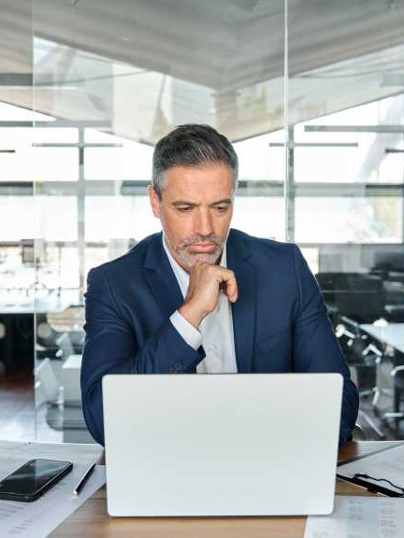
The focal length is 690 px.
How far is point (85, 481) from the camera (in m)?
1.33
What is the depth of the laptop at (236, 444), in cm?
110.7
